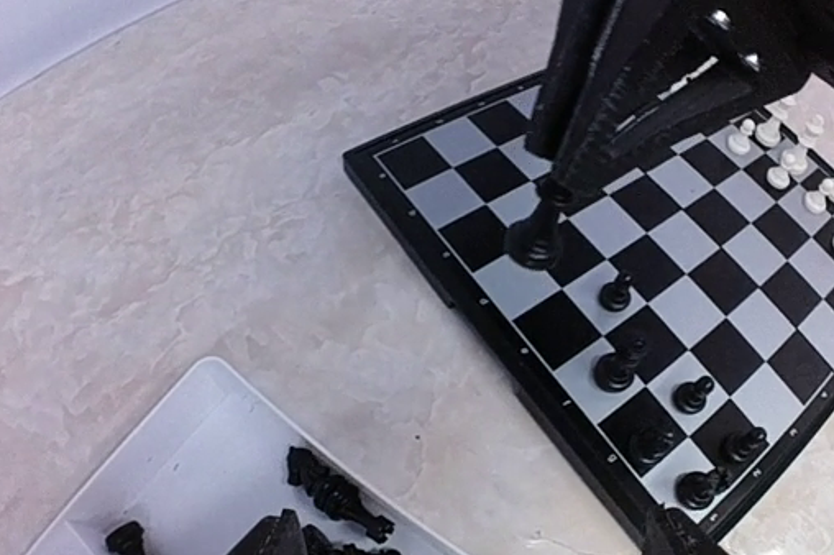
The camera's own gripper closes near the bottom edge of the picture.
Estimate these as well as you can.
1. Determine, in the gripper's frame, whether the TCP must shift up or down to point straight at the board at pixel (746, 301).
In the end effector's frame, the vertical direction toward the board at pixel (746, 301) is down.
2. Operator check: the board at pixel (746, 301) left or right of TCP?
The side of the gripper that the board at pixel (746, 301) is on is the right.
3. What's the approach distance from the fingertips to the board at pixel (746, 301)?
The board at pixel (746, 301) lies ahead of the gripper tips, along the gripper axis, by 18.3 cm.
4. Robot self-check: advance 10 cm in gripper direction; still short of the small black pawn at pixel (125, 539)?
no
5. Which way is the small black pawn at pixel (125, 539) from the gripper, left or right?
With respect to the fingers, the small black pawn at pixel (125, 539) is located on the left.
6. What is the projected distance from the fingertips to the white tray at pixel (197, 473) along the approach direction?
Moving straight along its axis, the tool tip reaches the level of the white tray at pixel (197, 473) after 10.5 cm.
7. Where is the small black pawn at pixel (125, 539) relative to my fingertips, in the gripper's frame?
The hand-frame displacement from the fingertips to the small black pawn at pixel (125, 539) is 14.8 cm to the left, 11.0 cm down and 6.5 cm forward.
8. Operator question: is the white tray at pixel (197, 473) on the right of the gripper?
no
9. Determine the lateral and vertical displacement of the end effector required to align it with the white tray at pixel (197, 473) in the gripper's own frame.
The sideways and vertical offset from the gripper's axis to the white tray at pixel (197, 473) is 12.3 cm to the left and 10.4 cm down.
